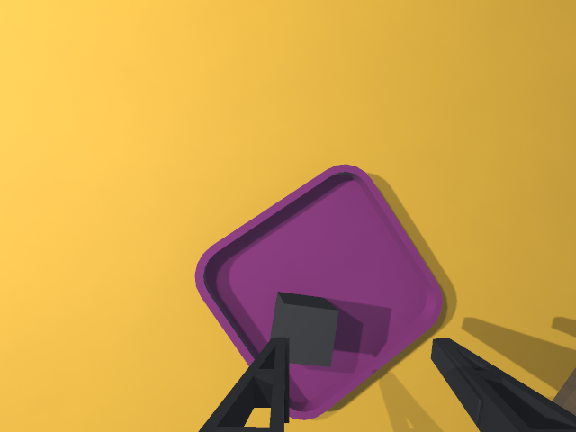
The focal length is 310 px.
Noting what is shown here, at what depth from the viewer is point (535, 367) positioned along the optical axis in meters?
0.225

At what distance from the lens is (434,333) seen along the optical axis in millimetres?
214

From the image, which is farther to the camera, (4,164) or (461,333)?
(461,333)

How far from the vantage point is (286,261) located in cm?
19.7

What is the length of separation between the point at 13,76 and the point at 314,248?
0.671ft

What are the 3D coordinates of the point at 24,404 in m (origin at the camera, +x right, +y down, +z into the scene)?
(-0.149, 0.107, 0.175)

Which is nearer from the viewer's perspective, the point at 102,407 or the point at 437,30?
the point at 102,407

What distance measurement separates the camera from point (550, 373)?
227 mm

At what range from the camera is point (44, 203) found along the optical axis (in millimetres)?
180

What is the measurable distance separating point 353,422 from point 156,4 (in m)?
0.296

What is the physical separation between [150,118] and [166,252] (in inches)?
3.26

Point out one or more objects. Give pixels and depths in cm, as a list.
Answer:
- block (306,328): 16.7 cm
- tray (331,264): 20.1 cm

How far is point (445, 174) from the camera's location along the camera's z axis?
219mm

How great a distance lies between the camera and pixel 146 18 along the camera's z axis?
0.191m

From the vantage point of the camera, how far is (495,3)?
9.03 inches

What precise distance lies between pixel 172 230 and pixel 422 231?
16.6cm

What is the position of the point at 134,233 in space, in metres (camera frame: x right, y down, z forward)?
(-0.092, 0.011, 0.187)
